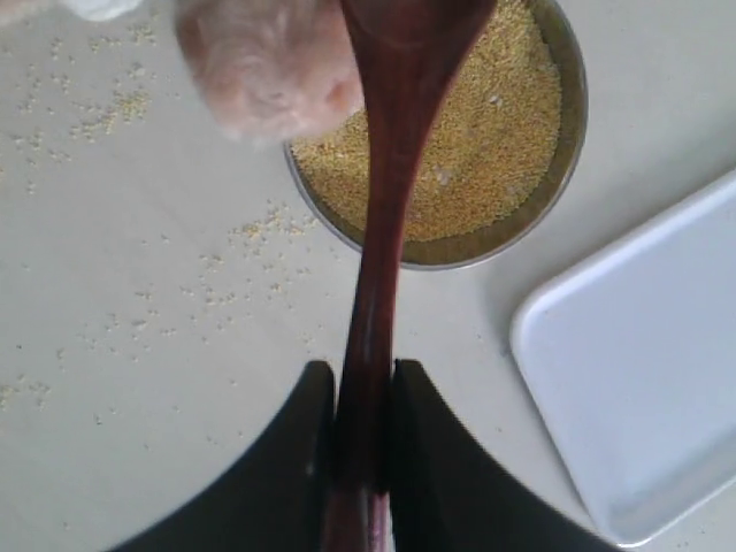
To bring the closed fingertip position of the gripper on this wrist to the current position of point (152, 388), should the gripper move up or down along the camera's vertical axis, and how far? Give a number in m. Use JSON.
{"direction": "down", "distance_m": 0.040}

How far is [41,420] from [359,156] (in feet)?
0.69

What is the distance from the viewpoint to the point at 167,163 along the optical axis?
285 mm

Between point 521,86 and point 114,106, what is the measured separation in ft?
0.64

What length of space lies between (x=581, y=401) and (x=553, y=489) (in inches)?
2.37

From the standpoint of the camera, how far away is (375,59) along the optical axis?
11.0 centimetres

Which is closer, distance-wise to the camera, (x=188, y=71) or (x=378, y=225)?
(x=378, y=225)

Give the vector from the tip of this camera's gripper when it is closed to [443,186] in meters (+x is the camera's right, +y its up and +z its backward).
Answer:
(0.039, 0.064, -0.158)

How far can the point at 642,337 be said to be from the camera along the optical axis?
36.1 centimetres

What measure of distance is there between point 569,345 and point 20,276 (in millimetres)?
306

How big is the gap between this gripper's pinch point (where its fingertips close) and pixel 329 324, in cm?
19.7

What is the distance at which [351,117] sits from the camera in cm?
26.2

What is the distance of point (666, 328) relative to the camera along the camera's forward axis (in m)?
0.36

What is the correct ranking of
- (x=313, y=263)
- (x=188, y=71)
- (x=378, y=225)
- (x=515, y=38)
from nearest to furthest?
1. (x=378, y=225)
2. (x=515, y=38)
3. (x=188, y=71)
4. (x=313, y=263)

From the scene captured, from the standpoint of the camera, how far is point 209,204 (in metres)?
0.29

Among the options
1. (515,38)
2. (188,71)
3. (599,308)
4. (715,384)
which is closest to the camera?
(515,38)

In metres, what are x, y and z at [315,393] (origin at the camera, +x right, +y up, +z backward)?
(-0.009, -0.025, -0.099)

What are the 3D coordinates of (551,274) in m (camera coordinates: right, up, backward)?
(0.112, -0.013, -0.342)

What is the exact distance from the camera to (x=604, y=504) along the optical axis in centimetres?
37.0

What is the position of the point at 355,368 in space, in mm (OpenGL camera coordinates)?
(-2, -21, -104)

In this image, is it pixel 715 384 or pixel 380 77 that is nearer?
pixel 380 77

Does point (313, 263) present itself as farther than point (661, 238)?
No

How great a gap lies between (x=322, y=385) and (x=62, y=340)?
0.772 ft

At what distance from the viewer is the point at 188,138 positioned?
11.23 inches

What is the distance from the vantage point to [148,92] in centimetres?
27.8

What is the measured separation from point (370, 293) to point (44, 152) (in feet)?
0.77

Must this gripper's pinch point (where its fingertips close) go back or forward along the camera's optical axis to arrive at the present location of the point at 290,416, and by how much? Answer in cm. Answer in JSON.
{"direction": "back", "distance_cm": 2.9}
